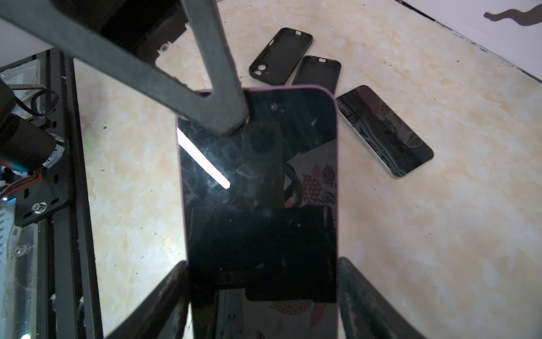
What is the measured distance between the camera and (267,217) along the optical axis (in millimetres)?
85

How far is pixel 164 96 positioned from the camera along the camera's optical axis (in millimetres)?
71

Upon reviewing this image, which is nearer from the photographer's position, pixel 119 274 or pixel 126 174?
pixel 119 274

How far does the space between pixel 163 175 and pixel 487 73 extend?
558 millimetres

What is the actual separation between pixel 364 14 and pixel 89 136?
596 millimetres

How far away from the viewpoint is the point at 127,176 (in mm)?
284

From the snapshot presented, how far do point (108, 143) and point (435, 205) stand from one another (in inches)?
19.02

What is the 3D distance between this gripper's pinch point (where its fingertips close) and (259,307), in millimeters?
15

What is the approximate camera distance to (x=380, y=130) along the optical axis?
28.0cm

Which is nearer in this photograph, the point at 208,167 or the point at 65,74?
the point at 208,167

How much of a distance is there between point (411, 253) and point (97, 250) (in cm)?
38.0

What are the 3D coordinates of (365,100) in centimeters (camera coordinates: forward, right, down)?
(30.4, 16.5, -9.1)

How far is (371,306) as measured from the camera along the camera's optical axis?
65 mm

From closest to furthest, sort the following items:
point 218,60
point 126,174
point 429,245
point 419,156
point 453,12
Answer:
point 218,60 < point 429,245 < point 419,156 < point 126,174 < point 453,12

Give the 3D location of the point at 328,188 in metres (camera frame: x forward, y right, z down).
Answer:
(0.085, 0.029, 0.011)

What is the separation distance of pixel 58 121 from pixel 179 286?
1.377ft

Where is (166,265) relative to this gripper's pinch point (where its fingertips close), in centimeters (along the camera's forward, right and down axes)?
(13.4, -11.4, 6.7)

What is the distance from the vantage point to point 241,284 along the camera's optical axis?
8.7 cm

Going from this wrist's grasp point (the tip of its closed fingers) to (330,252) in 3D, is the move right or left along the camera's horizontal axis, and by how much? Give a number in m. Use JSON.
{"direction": "right", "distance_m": 0.032}

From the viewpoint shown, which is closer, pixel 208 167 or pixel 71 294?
pixel 208 167

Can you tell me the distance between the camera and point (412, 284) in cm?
20.4

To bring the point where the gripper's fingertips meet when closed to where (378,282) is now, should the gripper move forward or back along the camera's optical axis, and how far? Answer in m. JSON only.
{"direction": "forward", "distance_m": 0.112}

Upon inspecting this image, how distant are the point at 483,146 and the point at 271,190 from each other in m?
0.36

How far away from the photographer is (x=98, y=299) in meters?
0.22

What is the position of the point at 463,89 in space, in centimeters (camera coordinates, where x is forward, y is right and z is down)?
(31.4, 33.2, -11.1)

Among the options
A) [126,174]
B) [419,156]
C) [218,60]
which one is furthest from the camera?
[126,174]

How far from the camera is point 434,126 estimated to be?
0.29 metres
